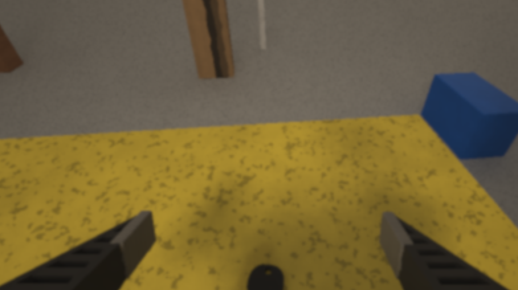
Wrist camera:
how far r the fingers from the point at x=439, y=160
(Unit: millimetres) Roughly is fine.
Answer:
About 195 millimetres.
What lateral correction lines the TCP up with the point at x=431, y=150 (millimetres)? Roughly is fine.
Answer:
My estimate is 146 millimetres right.
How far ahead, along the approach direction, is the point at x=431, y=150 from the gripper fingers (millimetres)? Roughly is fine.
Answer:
That'd be 141 millimetres.
